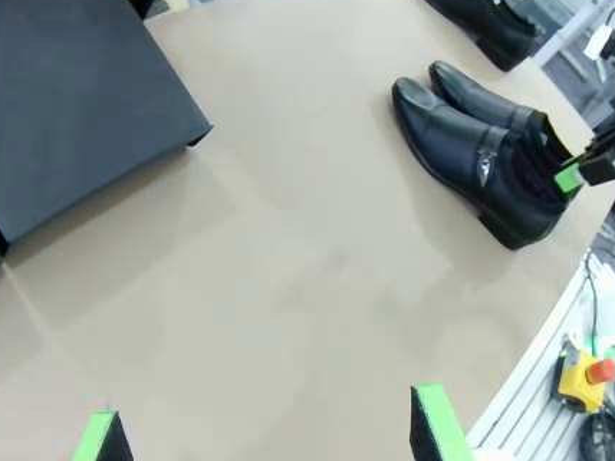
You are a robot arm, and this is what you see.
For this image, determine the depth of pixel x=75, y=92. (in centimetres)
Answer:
41.0cm
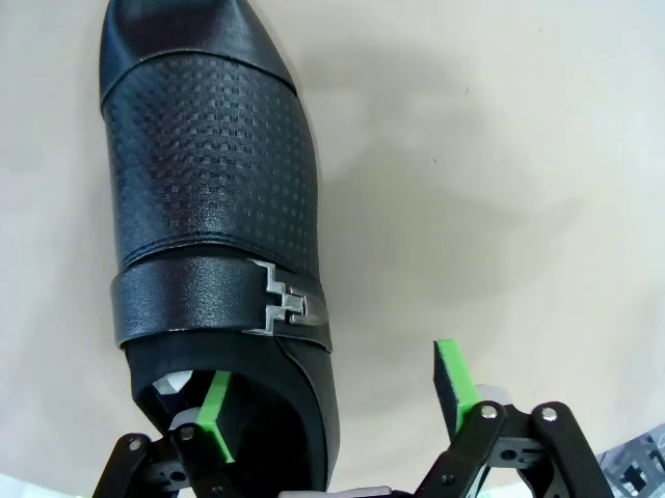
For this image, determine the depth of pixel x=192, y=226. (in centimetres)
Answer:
10.9cm
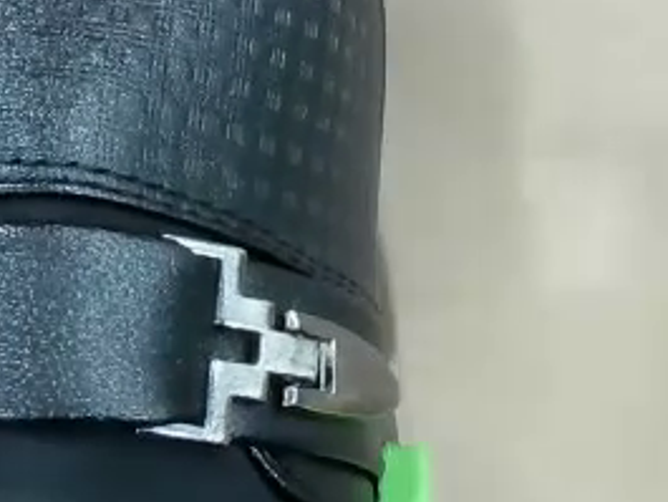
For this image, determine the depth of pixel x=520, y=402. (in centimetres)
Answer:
33.0cm
